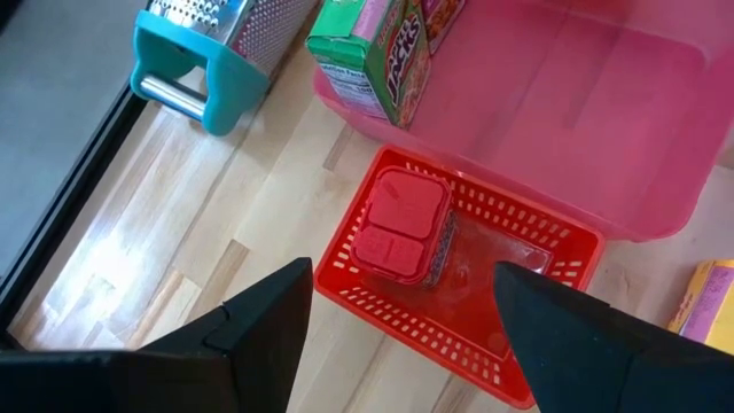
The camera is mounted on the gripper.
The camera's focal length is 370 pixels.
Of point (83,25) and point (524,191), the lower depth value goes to point (524,191).
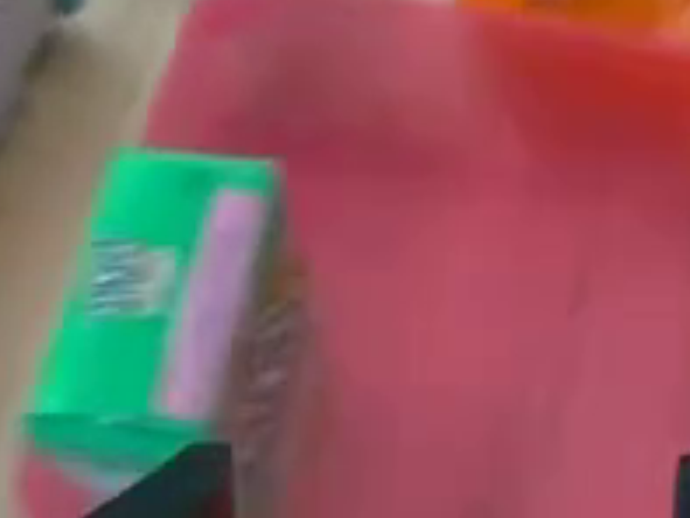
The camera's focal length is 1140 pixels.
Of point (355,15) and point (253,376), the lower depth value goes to point (253,376).
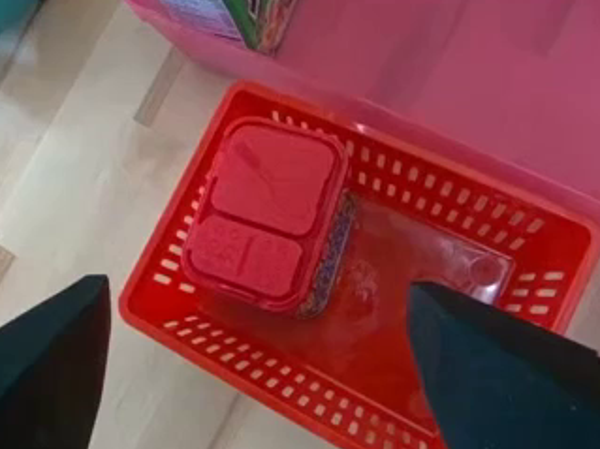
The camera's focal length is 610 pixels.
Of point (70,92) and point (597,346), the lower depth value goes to point (597,346).
